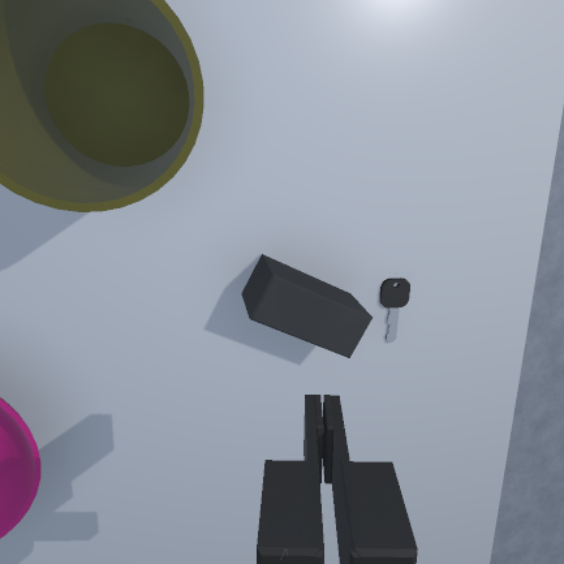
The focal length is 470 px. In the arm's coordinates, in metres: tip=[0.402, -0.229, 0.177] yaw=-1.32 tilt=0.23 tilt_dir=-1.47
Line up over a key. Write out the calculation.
Key: pixel (394, 302)
Going straight down, the gripper lands at: (269, 305)
Offset right in the picture ≈ 0.090 m
Offset up in the picture ≈ -0.020 m
Picture right, in the arm's axes = (cos(yaw), sin(yaw)) = (cos(-1.32), sin(-1.32)) = (0.248, -0.969)
Picture up, in the arm's axes = (-sin(yaw), cos(yaw)) = (0.969, 0.248)
Move = offset right × picture right + offset up × picture up = 0.090 × (0.248, -0.969) + (-0.020) × (0.969, 0.248) = (0.003, -0.092) m
Target = tip + move = (0.402, -0.229) + (0.003, -0.092) = (0.405, -0.321) m
Length of the move = √(0.003² + (-0.092)²) = 0.092 m
Lined up before the move (within 0.02 m)? 0.092 ≥ 0.02, so no
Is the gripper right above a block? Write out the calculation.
Block: pixel (304, 306)
Going straight down, the gripper lands at: (269, 305)
Offset right in the picture ≈ 0.019 m
Offset up in the picture ≈ -0.002 m
Picture right, in the arm's axes = (cos(yaw), sin(yaw)) = (cos(-1.32), sin(-1.32)) = (0.248, -0.969)
Picture up, in the arm's axes = (-sin(yaw), cos(yaw)) = (0.969, 0.248)
Move = offset right × picture right + offset up × picture up = 0.019 × (0.248, -0.969) + (-0.002) × (0.969, 0.248) = (0.003, -0.019) m
Target = tip + move = (0.402, -0.229) + (0.003, -0.019) = (0.405, -0.248) m
Length of the move = √(0.003² + (-0.019)²) = 0.019 m
Lined up (within 0.02 m)? 0.019 < 0.02, so yes
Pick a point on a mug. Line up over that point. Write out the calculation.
Mug: pixel (69, 76)
Going straight down, the gripper lands at: (269, 305)
Offset right in the picture ≈ -0.094 m
Offset up in the picture ≈ 0.113 m
Picture right, in the arm's axes = (cos(yaw), sin(yaw)) = (cos(-1.32), sin(-1.32)) = (0.248, -0.969)
Picture up, in the arm's axes = (-sin(yaw), cos(yaw)) = (0.969, 0.248)
Move = offset right × picture right + offset up × picture up = -0.094 × (0.248, -0.969) + 0.113 × (0.969, 0.248) = (0.086, 0.119) m
Target = tip + move = (0.402, -0.229) + (0.086, 0.119) = (0.488, -0.110) m
Length of the move = √(0.086² + 0.119²) = 0.147 m
Lined up before the move (within 0.02 m)? 0.147 ≥ 0.02, so no
